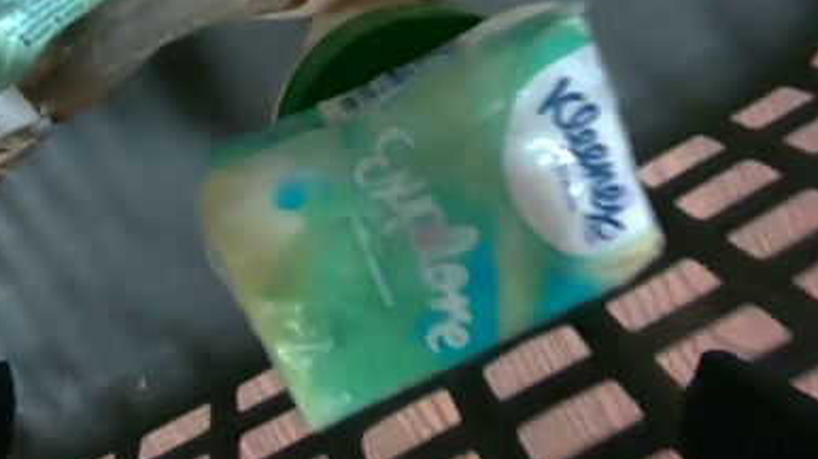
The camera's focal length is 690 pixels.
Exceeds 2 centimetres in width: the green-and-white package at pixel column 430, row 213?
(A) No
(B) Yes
B
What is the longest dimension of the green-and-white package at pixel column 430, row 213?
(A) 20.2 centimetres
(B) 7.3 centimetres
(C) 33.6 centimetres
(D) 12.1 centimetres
B
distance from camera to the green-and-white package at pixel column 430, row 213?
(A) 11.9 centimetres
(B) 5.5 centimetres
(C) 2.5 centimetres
A
